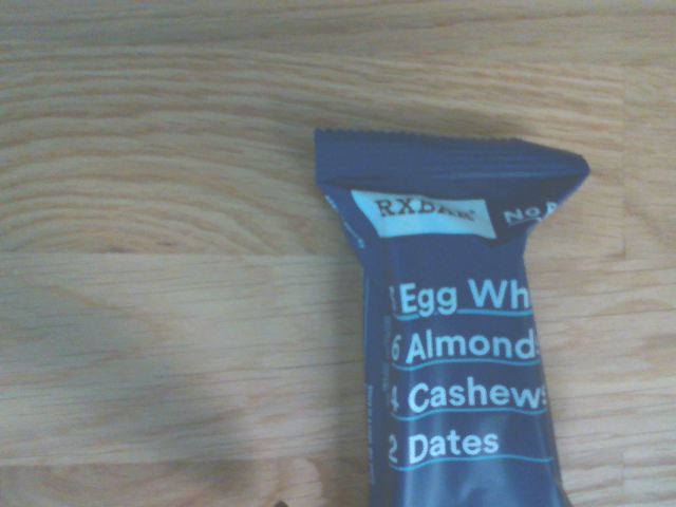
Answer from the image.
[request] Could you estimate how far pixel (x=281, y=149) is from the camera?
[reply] Roughly 6.2 inches
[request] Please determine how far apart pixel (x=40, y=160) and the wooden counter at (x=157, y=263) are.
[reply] Roughly 1.4 inches
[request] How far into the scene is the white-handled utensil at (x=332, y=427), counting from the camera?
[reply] Not visible
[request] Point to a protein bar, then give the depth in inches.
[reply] (x=453, y=349), 5.6 inches
